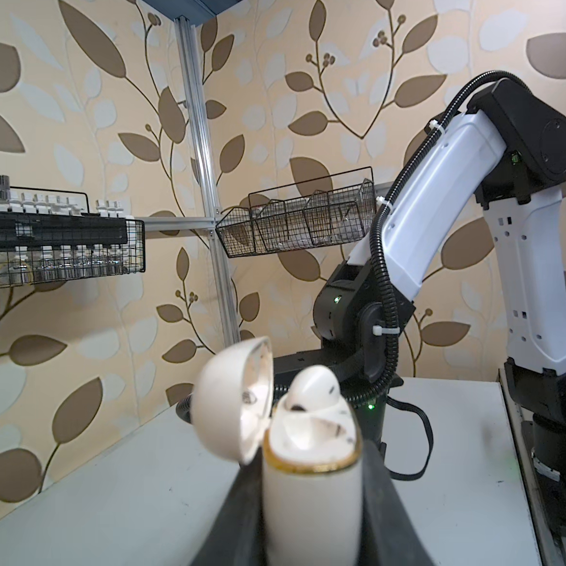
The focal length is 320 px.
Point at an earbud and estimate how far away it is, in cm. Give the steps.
Pixel: (319, 381)
Edges: (286, 393), (338, 383)
Size in pixels = √((338 - 286)² + (393 - 383)²) = 53 px
Physical size ≈ 1.3 cm
Depth = focal length · physical size / size in pixels = 320 · 1.3 / 53 = 7.8 cm
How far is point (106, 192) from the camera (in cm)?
70.3
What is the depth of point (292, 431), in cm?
6.9
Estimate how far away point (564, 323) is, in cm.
35.9
